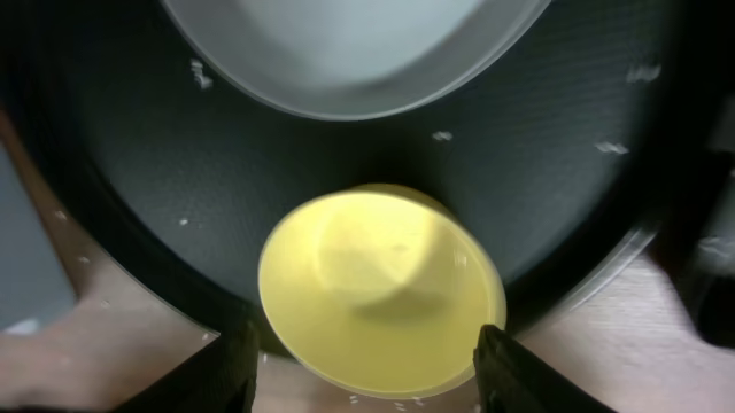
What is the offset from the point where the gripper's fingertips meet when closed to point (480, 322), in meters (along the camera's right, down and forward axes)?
(0.057, 0.023, 0.088)

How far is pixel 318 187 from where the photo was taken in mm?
220

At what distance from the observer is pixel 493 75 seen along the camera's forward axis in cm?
17.5

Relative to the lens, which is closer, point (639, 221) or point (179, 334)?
point (639, 221)

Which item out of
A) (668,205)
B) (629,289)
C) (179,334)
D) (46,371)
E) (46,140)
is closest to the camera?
(668,205)

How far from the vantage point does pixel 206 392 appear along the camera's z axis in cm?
6.7

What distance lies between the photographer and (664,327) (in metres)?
0.211

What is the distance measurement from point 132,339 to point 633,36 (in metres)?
0.402

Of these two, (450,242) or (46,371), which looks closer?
(450,242)

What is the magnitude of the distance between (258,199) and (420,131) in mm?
108

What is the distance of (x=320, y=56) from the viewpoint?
7.35 inches

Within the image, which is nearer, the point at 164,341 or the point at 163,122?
the point at 163,122

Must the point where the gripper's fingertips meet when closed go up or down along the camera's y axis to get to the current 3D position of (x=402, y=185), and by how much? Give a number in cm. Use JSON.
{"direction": "up", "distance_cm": 4.6}

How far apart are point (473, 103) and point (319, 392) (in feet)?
0.808

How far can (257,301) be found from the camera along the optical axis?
0.268 m

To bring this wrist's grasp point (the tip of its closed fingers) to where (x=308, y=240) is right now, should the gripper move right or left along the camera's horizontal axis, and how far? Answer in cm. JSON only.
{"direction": "left", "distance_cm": 3.3}

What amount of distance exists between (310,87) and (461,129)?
0.262 feet

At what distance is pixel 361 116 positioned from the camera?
0.628 feet

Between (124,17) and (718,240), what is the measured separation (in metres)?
0.301

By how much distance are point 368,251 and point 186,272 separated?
14.2 centimetres

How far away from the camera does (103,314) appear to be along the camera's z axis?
0.316 m

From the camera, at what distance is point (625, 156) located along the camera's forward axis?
6.92 inches

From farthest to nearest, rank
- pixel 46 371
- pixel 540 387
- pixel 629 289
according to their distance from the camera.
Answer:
pixel 46 371, pixel 629 289, pixel 540 387

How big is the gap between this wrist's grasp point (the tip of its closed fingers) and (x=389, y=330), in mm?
135

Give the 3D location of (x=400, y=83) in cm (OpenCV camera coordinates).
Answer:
(1.8, -6.1, 18.4)

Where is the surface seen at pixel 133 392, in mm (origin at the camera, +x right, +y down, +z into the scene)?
(-221, 180, 353)

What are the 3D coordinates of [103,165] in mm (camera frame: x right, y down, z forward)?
(-175, -27, 248)
